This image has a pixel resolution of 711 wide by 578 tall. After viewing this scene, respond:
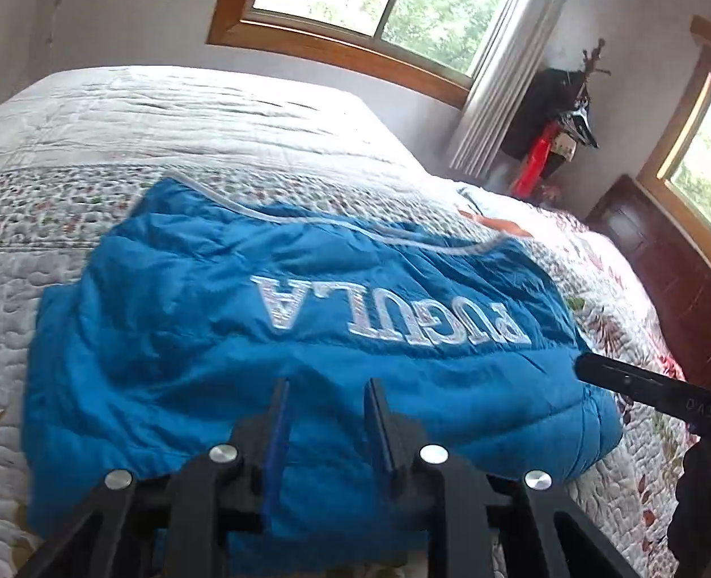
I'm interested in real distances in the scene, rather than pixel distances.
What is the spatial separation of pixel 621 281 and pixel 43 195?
7.714ft

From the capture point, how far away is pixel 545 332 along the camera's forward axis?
0.953ft

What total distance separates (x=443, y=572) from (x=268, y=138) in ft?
1.945

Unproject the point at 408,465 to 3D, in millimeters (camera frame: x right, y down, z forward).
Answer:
(13, 41, 74)

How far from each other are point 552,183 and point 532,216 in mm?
1024

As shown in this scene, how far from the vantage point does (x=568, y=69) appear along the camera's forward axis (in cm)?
164.5

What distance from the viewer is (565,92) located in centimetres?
166.7

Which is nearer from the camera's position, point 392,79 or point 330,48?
point 330,48

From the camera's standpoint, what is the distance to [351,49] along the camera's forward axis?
1486 mm

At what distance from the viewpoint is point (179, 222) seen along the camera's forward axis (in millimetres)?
222

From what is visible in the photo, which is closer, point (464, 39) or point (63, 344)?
point (63, 344)

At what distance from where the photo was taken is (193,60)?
49.80 inches

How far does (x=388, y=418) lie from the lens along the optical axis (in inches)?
3.67

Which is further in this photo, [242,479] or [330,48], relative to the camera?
[330,48]

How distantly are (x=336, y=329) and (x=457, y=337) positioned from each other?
90mm

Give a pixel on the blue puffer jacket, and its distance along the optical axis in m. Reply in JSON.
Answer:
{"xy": [304, 330], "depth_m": 0.195}

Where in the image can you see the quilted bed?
(43, 160)

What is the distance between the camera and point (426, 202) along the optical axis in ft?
1.784

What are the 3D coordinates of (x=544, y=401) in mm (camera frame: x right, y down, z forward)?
(135, 76, 211)
